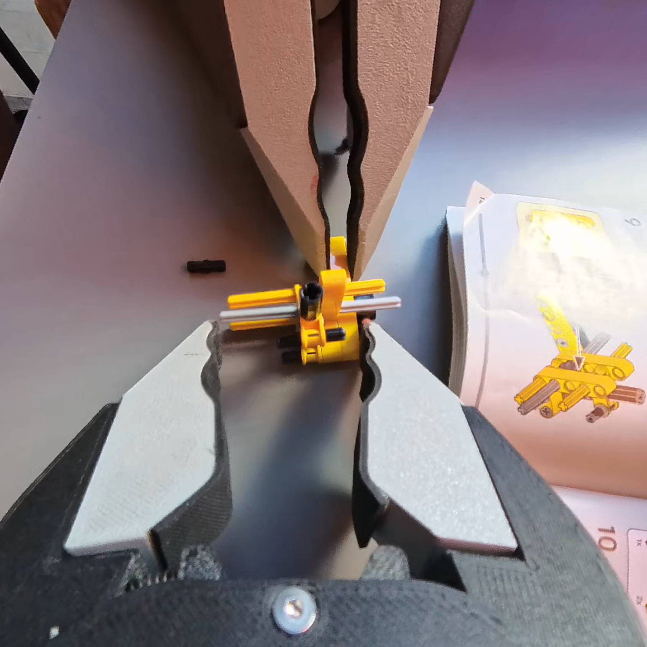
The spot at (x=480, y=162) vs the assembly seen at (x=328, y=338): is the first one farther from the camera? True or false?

True

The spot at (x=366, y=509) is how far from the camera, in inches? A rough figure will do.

The spot at (x=366, y=509) is at a depth of 3 in.

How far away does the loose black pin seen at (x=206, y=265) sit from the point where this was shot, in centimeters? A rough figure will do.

The camera sees the loose black pin seen at (x=206, y=265) at a depth of 16 cm.

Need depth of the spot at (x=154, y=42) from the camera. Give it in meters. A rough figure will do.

The distance between the lens and the spot at (x=154, y=42) is 0.21 m.

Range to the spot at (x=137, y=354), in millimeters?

The spot at (x=137, y=354) appears at a camera distance of 147 mm.

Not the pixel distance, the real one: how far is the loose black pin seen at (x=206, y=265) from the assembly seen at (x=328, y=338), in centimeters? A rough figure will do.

A string stretched from the loose black pin seen at (x=206, y=265) to the assembly seen at (x=328, y=338) would measure 6 cm.

